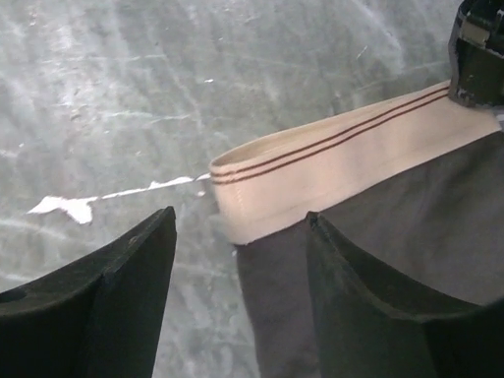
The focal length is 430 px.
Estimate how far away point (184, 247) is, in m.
0.228
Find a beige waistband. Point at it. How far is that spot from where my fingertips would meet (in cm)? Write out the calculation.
Where the fingertips would meet: pixel (237, 221), depth ≈ 14.9 cm
Beige waistband: pixel (288, 174), depth ≈ 19.5 cm
Ahead = object depth - fingertip depth = 19.5 - 14.9 = 4.6 cm
Right of the fingertips ≈ 2.1 cm
Down from the fingertips ≈ -1.5 cm
Distance = √(ahead² + right² + down²) = √(4.6² + 2.1² + (-1.5)²) = 5.3 cm
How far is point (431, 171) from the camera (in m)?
0.220
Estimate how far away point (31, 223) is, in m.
0.226
